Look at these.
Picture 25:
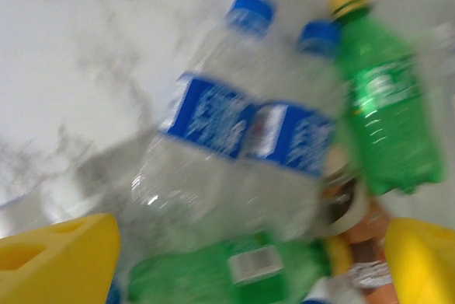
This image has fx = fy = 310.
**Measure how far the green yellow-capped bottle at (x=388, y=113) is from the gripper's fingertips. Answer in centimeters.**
16.1 cm

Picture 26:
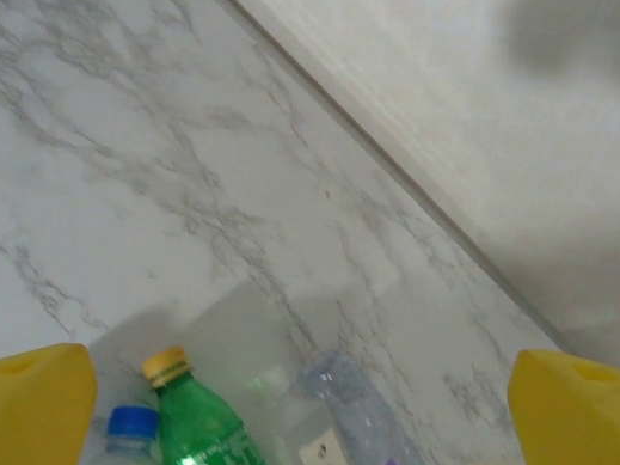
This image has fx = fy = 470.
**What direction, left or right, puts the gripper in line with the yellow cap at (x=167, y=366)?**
Left

